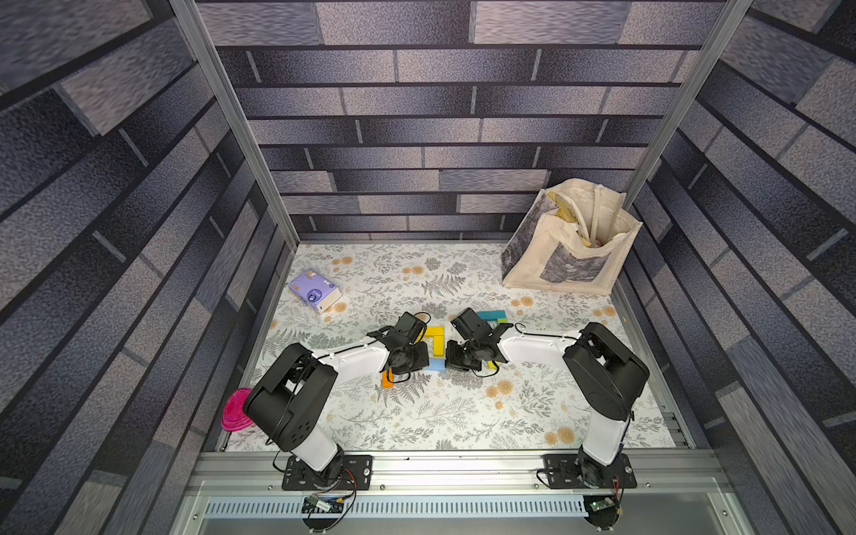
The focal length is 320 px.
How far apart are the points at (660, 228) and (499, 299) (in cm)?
52.0
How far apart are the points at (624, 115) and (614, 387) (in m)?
0.79
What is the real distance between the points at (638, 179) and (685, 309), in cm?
43.0
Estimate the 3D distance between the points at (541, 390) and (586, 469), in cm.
23.3
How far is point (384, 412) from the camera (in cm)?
84.4
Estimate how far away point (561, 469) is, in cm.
75.3
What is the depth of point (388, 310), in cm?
104.5
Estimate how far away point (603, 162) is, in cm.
102.6
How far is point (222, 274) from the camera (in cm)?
85.2
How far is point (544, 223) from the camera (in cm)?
90.5
